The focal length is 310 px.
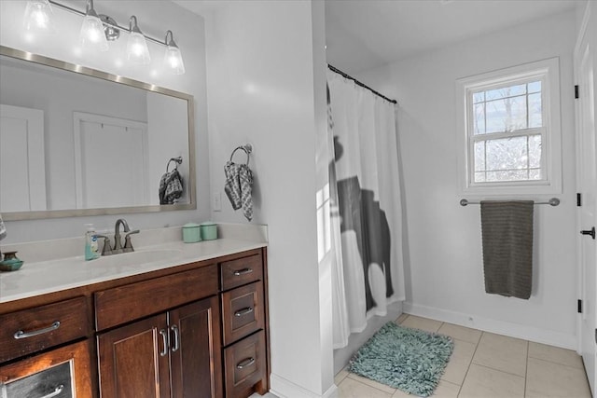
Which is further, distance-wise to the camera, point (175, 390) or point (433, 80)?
point (433, 80)

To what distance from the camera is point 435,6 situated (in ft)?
7.11

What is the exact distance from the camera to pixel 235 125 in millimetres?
2086

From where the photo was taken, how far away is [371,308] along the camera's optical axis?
7.80 feet

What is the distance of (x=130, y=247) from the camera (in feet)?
5.83

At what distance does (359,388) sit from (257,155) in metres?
1.59

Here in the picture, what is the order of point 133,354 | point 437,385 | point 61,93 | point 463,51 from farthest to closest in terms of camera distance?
point 463,51 → point 437,385 → point 61,93 → point 133,354

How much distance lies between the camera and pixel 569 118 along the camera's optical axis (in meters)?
2.27

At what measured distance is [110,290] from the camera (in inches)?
48.3

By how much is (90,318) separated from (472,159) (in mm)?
2930

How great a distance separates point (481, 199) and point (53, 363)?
2.95m

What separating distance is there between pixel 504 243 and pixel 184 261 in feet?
7.92

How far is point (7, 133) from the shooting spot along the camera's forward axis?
4.76ft

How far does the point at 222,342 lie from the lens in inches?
64.5

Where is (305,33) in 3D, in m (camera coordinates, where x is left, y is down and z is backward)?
(-0.04, -0.91, -1.69)

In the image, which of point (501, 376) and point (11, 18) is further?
point (501, 376)

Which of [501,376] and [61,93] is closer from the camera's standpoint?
[61,93]

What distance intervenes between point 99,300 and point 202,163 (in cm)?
124

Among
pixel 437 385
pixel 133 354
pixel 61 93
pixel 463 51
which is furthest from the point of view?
pixel 463 51

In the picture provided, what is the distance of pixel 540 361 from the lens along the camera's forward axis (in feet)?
7.07

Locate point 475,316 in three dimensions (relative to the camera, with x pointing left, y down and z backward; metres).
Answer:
(-1.55, 1.03, -2.71)

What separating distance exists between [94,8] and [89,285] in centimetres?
153

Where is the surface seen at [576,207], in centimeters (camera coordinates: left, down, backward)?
(-203, 6, -226)
